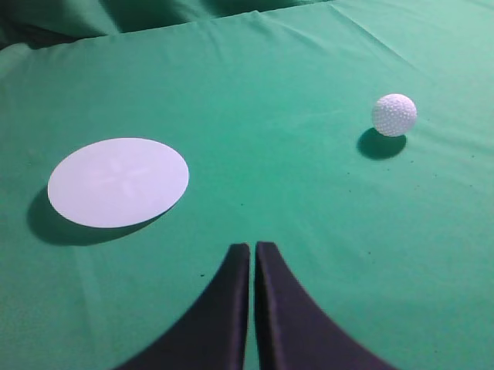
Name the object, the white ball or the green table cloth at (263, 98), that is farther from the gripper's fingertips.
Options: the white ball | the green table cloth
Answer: the green table cloth
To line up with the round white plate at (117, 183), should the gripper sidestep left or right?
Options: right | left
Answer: left
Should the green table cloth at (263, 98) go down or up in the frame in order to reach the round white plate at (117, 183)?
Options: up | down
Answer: down
